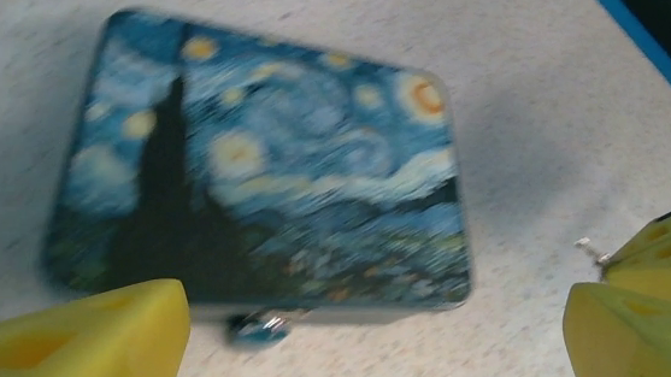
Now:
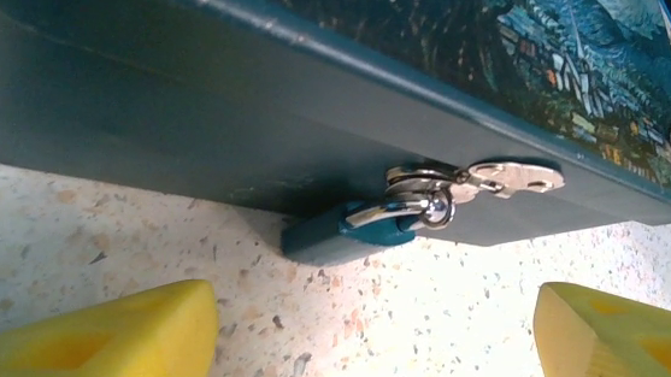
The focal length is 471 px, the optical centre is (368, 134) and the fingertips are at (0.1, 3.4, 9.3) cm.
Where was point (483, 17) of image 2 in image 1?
[238, 257]
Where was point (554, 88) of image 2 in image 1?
[287, 275]
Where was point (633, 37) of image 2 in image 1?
[398, 206]
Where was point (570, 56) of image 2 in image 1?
[311, 249]
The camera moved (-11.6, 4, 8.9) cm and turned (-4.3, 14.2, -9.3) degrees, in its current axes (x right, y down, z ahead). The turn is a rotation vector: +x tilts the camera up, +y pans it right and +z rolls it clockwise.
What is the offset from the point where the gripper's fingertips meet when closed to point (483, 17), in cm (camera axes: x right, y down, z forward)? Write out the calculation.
Same point in image 1: (238, 257)
Lens distortion: small
With the camera's turn undone = (238, 257) rotated by (4.3, -14.2, 9.3) degrees = (86, 197)
Disparity in x = 86 - 483 = -397 px
Pixels from centre = 86 - 368 = -282 px
Depth = (focal length * move right - pixels from centre * move ahead) / disparity = (471 * (-11.6) - (-282) * 8.9) / (-397) = (-5463.6 - (-2509.8)) / (-397) = -2953.8 / (-397) = 7.4 cm
Right of the camera = (x - centre x) * depth / focal length = (483 - 368) * 7.4 / 471 = 1.8 cm
Down from the camera = (y - centre y) * depth / focal length = (17 - 134) * 7.4 / 471 = -1.8 cm
Offset = (right, down, depth) - fingertips = (1.8, -1.8, 7.4) - (0.1, 3.4, 9.3) = (1.7, -5.2, -1.9) cm
Is that point where the fingertips would close? no
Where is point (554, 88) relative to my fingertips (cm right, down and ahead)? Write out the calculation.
Same point in image 1: (287, 275)
Lens distortion: small
With the camera's turn undone = (287, 275) rotated by (4.3, -14.2, 9.3) degrees = (141, 222)
Disparity in x = 141 - 554 = -413 px
Pixels from centre = 141 - 368 = -227 px
Depth = (focal length * move right - pixels from centre * move ahead) / disparity = (471 * (-11.6) - (-227) * 8.9) / (-413) = (-5463.6 - (-2020.3)) / (-413) = -3443.3 / (-413) = 8.3 cm
Right of the camera = (x - centre x) * depth / focal length = (554 - 368) * 8.3 / 471 = 3.3 cm
Down from the camera = (y - centre y) * depth / focal length = (88 - 134) * 8.3 / 471 = -0.8 cm
Offset = (right, down, depth) - fingertips = (3.3, -0.8, 8.3) - (0.1, 3.4, 9.3) = (3.2, -4.2, -1.0) cm
Is that point where the fingertips would close? no
